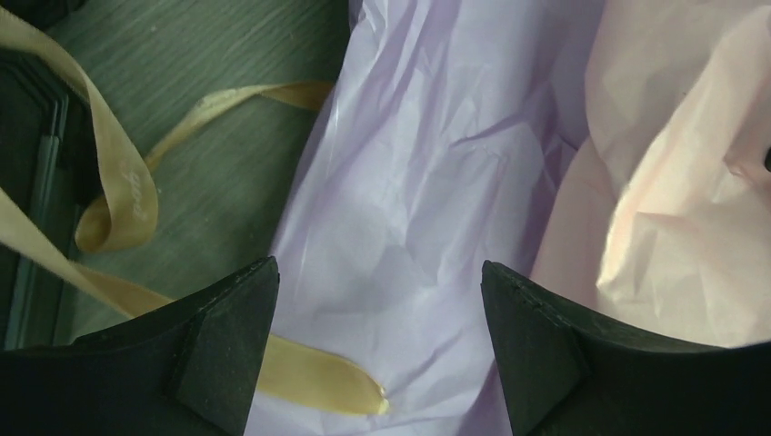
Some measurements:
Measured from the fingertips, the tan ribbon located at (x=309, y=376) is 8.4 cm away.
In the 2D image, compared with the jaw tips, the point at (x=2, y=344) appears lower.
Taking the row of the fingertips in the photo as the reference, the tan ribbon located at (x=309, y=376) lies below it.
